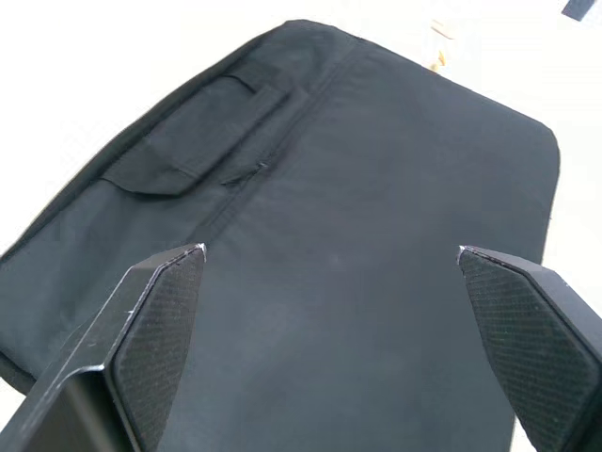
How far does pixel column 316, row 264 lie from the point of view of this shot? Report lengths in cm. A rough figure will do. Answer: 24cm
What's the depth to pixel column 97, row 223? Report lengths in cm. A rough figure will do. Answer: 23cm
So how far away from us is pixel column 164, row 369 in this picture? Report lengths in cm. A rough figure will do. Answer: 7cm
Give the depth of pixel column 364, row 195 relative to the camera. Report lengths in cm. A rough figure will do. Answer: 27cm
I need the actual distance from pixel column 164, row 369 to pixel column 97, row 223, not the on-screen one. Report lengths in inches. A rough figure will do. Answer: 7in
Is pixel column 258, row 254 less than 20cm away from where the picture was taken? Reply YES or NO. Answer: NO
